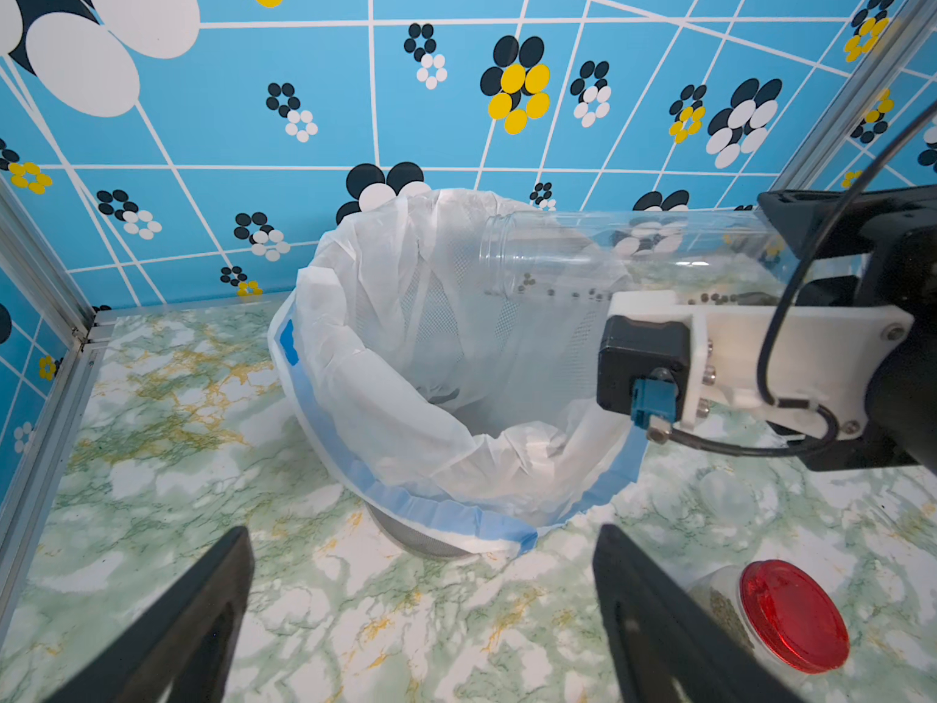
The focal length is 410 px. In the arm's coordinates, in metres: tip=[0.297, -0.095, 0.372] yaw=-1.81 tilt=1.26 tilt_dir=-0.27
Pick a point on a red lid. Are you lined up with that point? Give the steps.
Red lid: pixel (795, 618)
Spot straight below the gripper: (379, 697)
Offset right in the picture ≈ 0.294 m
Offset up in the picture ≈ 0.032 m
Picture right, in the arm's axes = (cos(yaw), sin(yaw)) = (cos(-1.81), sin(-1.81)) = (-0.237, -0.972)
Picture up, in the arm's axes = (-sin(yaw), cos(yaw)) = (0.972, -0.237)
Move = offset right * picture right + offset up * picture up = 0.294 * (-0.237, -0.972) + 0.032 * (0.972, -0.237) = (-0.039, -0.293) m
Target = tip + move = (0.297, -0.095) + (-0.039, -0.293) = (0.258, -0.388) m
Distance to move = sqrt((-0.039)^2 + (-0.293)^2) = 0.296 m
Lined up (within 0.02 m)? 0.296 >= 0.02, so no
